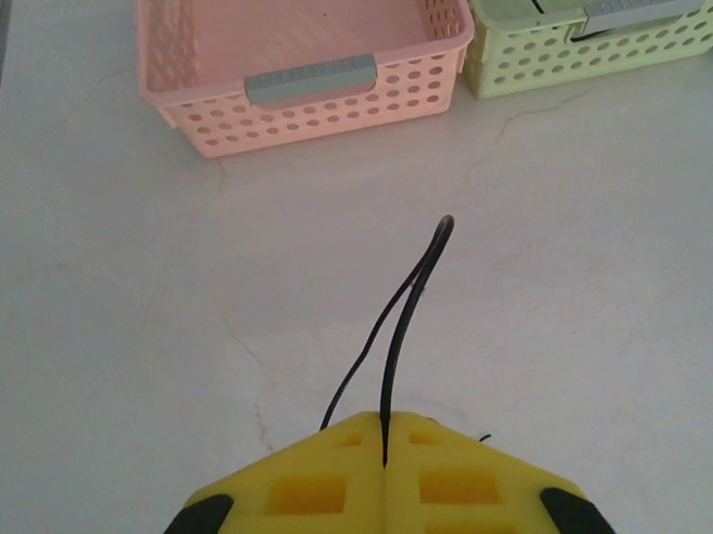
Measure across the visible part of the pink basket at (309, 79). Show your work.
Physical size ≈ 20.4 cm
Opposite edges: (138, 55), (463, 55)
Apparent size = 463 - 138 = 325 px
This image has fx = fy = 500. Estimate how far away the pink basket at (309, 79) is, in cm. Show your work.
Distance = focal length × physical size / apparent size = 500 × 20.4 / 325 = 31.4 cm
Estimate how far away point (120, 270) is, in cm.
34.4
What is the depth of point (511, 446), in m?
0.29
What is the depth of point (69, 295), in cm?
33.8
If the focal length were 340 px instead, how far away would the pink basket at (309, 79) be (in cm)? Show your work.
Distance = focal length × physical size / apparent size = 340 × 20.4 / 325 = 21.3 cm
